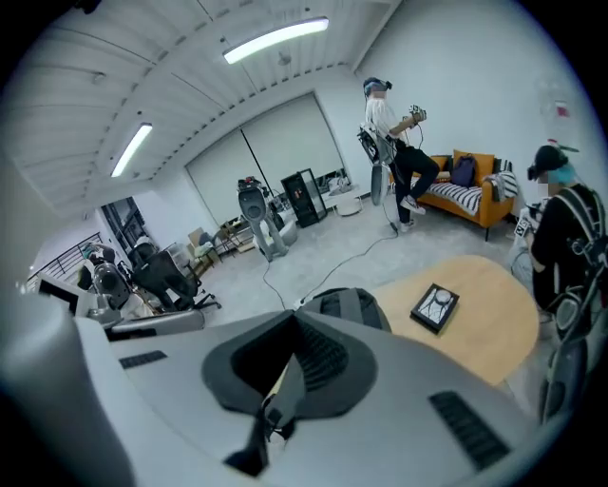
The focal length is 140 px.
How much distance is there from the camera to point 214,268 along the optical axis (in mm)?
3268

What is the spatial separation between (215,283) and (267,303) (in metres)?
1.612

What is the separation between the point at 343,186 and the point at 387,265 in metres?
2.222

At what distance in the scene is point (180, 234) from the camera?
3630mm

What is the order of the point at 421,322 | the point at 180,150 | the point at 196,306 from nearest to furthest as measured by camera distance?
1. the point at 421,322
2. the point at 196,306
3. the point at 180,150

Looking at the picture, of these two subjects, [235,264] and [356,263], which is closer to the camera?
[356,263]

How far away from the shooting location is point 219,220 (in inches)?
141.97

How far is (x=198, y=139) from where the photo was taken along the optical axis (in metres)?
2.442

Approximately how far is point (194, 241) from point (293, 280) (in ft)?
11.763

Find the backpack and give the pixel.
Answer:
(347,307)

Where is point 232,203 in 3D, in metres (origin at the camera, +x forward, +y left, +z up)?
(3.390, 1.634, 1.027)

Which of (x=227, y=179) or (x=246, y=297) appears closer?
(x=246, y=297)

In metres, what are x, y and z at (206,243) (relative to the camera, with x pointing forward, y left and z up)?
(3.402, 2.359, -0.013)

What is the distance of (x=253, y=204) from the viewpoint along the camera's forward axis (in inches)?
67.32

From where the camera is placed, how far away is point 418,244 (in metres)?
1.157

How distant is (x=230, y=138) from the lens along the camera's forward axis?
2.666 metres

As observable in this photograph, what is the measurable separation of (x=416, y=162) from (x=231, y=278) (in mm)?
2963

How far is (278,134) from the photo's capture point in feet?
8.723
